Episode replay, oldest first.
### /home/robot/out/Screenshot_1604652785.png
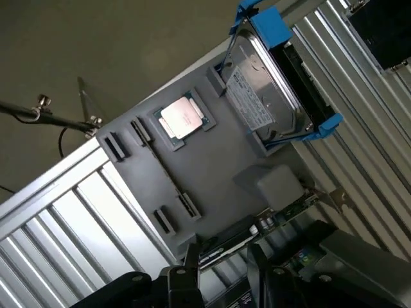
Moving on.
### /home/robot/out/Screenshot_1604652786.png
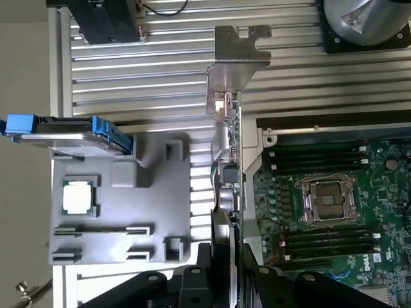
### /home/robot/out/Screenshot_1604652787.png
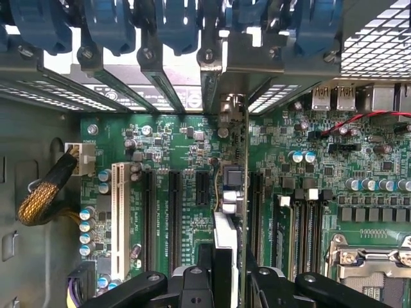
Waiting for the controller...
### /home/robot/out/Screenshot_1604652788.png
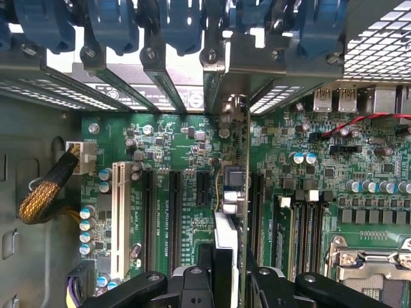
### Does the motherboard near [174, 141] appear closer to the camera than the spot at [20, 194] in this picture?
no

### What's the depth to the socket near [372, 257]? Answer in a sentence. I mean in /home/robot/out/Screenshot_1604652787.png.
Measured from the camera, the socket near [372, 257] is 7.6 inches away.

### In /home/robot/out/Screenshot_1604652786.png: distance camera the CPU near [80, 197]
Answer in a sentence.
The depth of the CPU near [80, 197] is 15.2 inches.

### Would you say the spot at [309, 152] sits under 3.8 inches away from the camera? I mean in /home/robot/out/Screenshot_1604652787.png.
no

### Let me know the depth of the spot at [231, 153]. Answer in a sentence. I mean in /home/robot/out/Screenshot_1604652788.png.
The spot at [231, 153] is at a depth of 7.7 inches.

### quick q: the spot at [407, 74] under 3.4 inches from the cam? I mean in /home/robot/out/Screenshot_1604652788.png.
no

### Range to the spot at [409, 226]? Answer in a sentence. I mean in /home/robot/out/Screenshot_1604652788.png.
The range from the camera to the spot at [409, 226] is 7.8 inches.

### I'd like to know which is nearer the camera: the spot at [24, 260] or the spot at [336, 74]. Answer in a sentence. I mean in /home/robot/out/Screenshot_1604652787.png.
From the camera's viewpoint, the closer of the spot at [24, 260] and the spot at [336, 74] is the spot at [336, 74].

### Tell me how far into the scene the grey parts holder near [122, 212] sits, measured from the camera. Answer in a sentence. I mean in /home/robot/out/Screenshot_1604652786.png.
Relative to the camera, the grey parts holder near [122, 212] sits at a depth of 15.7 inches.

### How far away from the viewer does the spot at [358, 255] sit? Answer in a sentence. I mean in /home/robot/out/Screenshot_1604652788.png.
Measured from the camera, the spot at [358, 255] is 7.7 inches away.

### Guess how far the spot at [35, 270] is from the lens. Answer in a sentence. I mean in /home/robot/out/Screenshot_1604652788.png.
The camera depth at the spot at [35, 270] is 6.2 inches.

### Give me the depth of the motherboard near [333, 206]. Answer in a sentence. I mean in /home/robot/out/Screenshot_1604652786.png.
The distance from the camera to the motherboard near [333, 206] is 15.6 inches.

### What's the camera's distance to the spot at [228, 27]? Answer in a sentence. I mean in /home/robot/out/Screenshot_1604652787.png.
The distance from the camera to the spot at [228, 27] comes out to 3.2 inches.

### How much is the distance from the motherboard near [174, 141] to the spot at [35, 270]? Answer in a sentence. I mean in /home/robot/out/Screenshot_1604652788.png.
The 3D distance between the motherboard near [174, 141] and the spot at [35, 270] comes to 4.9 inches.

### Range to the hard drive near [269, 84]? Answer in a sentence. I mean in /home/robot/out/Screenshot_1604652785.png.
The camera sees the hard drive near [269, 84] at a depth of 7.7 inches.

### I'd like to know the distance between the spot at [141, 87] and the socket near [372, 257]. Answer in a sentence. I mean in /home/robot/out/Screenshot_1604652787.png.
A string stretched from the spot at [141, 87] to the socket near [372, 257] would measure 8.8 inches.

